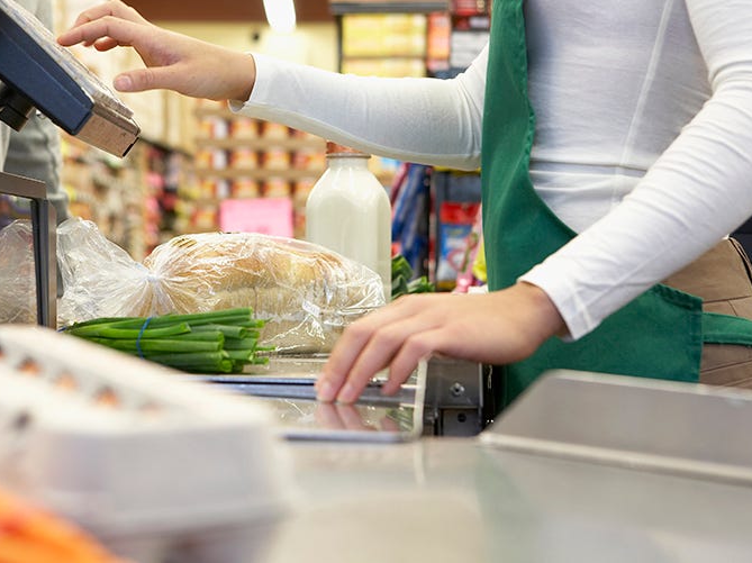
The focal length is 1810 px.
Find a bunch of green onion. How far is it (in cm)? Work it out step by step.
Location: (183, 339)
Edges: (64, 330), (271, 348)
Size in the image = √((271 - 64)² + (348 - 330)²) = 208 px
Actual size ≈ 19.1 cm
Depth = focal length · actual size / size in the image = 1810 · 19.1 / 208 = 166.2 cm
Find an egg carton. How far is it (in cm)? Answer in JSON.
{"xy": [84, 433], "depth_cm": 95.4}
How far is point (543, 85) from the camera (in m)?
1.743
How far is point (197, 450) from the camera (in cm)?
96.9
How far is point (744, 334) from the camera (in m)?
1.631
